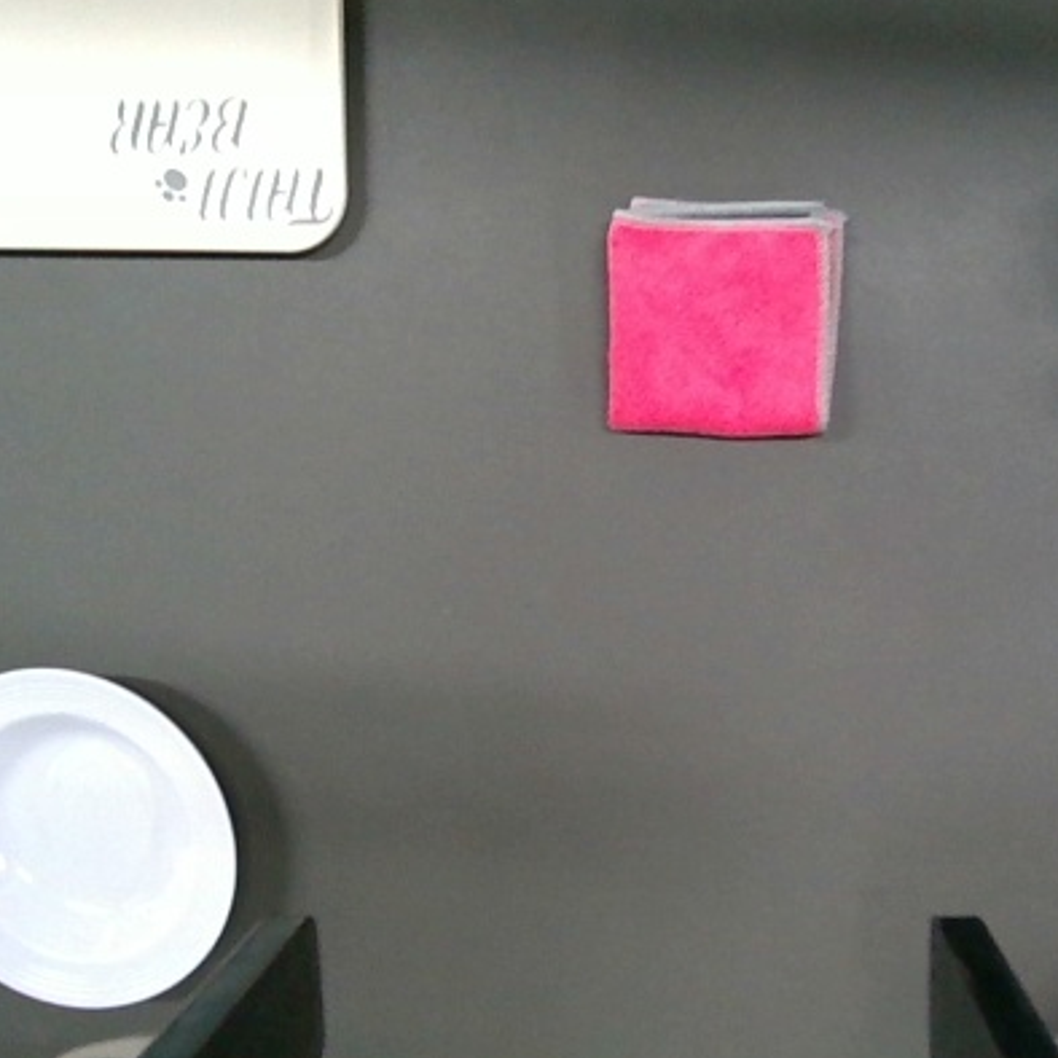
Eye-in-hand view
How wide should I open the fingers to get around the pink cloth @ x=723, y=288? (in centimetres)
about 12.2 cm
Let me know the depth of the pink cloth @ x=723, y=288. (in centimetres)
about 56.0 cm
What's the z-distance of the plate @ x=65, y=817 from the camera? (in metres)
about 0.668 m
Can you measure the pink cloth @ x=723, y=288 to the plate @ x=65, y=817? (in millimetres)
about 534 mm
